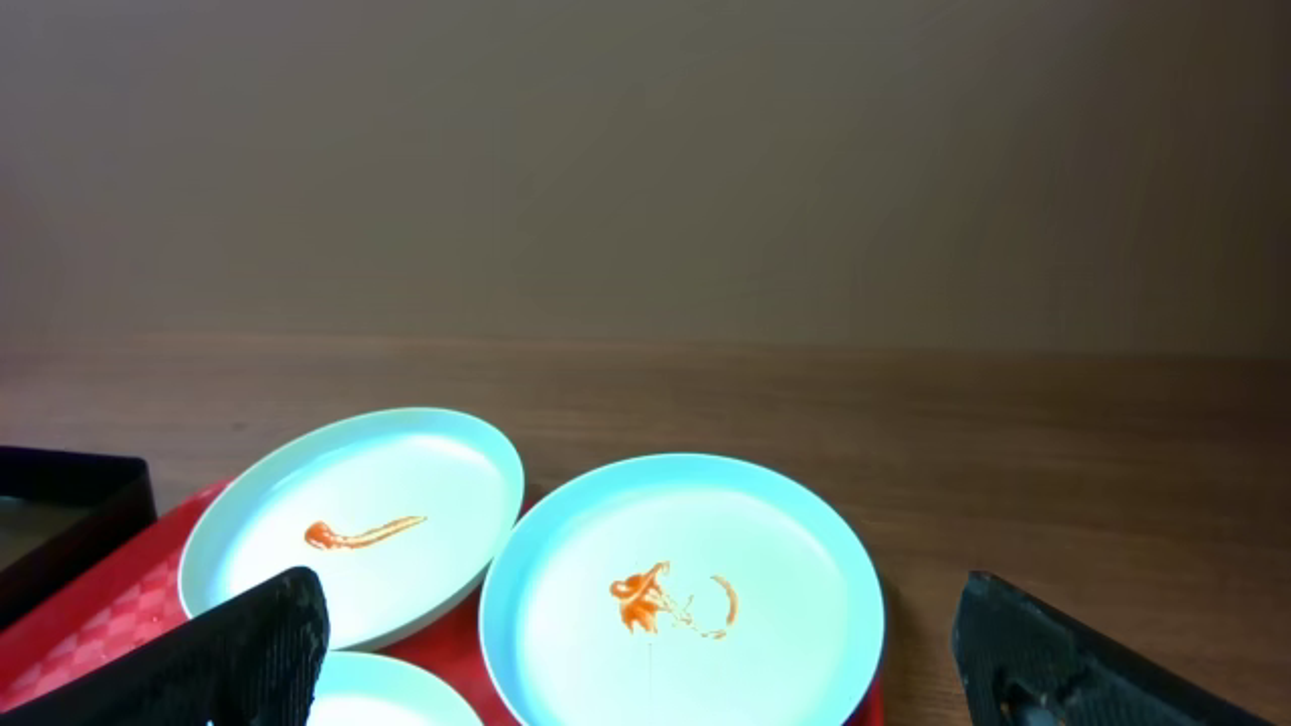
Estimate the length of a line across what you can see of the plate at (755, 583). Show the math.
Actual span ≈ 18.2 cm
Edge pixels: (485, 589), (878, 589)
Span in the image = 878 - 485 = 393 px
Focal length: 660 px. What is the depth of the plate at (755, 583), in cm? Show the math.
Distance = focal length · actual span / span in the image = 660 · 18.2 / 393 = 30.6 cm
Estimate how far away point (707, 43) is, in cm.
52.0
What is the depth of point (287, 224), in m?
0.639
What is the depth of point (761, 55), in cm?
51.9
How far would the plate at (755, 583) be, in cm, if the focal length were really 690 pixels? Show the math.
Distance = focal length · actual span / span in the image = 690 · 18.2 / 393 = 32.0 cm
